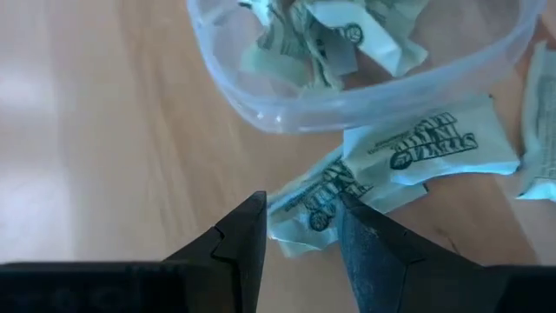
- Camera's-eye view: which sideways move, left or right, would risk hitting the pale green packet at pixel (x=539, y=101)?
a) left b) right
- b)
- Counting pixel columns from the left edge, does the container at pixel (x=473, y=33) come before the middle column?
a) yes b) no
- b)
